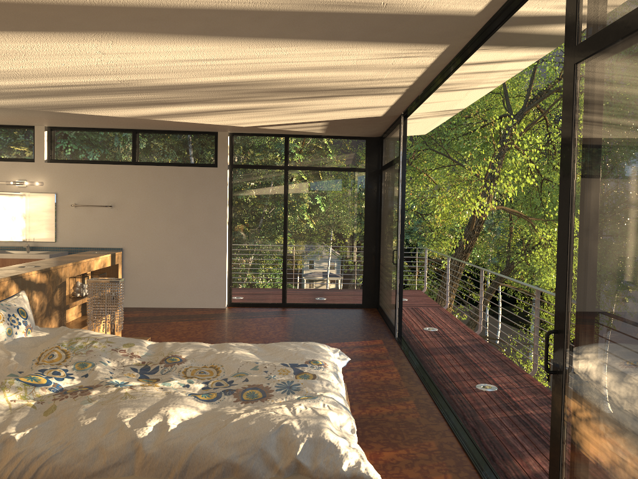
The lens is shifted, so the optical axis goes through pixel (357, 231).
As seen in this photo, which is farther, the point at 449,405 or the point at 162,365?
the point at 449,405

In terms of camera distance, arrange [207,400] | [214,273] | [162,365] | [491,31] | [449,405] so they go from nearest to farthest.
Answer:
[207,400]
[162,365]
[491,31]
[449,405]
[214,273]

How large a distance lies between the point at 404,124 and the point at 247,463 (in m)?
4.75

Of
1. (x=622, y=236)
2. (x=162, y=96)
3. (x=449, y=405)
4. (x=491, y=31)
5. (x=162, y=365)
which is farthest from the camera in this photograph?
(x=449, y=405)

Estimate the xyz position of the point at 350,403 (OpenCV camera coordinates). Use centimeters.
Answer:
(-5, 128, 408)

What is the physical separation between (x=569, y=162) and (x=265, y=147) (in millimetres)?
6263

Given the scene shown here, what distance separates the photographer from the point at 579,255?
1.95 meters

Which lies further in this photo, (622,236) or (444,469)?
(444,469)

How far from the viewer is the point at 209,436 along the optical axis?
205 cm

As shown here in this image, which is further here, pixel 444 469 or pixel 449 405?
pixel 449 405

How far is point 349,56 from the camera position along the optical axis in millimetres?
3358

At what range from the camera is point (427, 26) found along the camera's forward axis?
2962mm

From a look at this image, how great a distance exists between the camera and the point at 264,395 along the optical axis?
253 centimetres

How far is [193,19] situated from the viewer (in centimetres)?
241

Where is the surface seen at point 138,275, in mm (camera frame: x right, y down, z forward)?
(-3054, 615, 7681)

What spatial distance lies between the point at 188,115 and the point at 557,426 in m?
3.65

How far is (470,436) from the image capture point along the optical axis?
349cm

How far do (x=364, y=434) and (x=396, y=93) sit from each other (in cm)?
282

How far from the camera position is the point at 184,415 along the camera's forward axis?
2.23 metres

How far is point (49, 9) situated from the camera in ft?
6.89

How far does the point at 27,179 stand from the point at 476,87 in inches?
242

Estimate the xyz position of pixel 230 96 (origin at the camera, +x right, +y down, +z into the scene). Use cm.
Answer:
(-93, -99, 405)

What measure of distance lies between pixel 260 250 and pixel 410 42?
5158 mm
